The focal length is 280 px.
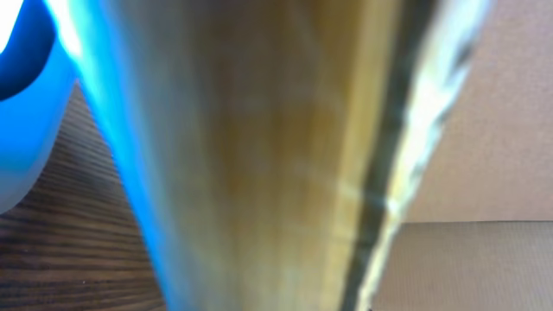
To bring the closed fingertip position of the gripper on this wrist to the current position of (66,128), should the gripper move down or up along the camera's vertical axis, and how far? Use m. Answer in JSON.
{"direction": "up", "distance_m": 0.046}

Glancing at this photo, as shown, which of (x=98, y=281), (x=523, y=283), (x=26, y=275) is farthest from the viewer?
(x=523, y=283)

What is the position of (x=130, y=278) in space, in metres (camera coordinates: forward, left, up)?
(0.140, 0.072, -0.063)

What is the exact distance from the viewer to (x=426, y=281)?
598 mm

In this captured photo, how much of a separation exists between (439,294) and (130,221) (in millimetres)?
659

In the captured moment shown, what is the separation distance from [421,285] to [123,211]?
656 mm

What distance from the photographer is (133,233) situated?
0.146 m

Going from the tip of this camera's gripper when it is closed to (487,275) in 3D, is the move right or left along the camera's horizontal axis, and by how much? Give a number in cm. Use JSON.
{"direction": "right", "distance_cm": 42.0}

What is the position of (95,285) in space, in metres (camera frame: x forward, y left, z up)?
(0.125, 0.080, -0.059)

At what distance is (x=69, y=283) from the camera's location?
0.116 metres

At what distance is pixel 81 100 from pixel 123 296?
9.7 cm

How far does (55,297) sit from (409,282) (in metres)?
0.671

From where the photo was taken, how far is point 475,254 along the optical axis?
560mm

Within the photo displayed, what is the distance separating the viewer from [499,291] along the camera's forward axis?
532 mm

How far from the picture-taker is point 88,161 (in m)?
0.130

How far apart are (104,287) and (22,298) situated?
3.0 centimetres

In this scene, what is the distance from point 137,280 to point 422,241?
0.627 m

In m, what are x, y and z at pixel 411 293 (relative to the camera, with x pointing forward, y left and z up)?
(0.607, -0.301, -0.304)

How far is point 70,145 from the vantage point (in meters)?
0.124

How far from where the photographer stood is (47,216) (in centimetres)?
11.3

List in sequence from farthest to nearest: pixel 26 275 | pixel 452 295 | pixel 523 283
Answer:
pixel 452 295 > pixel 523 283 > pixel 26 275

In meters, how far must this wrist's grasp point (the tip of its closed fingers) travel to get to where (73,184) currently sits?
0.095

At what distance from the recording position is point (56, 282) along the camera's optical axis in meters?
0.112

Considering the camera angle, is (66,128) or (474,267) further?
(474,267)

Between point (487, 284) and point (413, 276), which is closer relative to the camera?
point (487, 284)

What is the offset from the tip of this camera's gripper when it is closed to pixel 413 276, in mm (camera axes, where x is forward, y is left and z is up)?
(516, -306, -233)

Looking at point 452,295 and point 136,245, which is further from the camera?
point 452,295
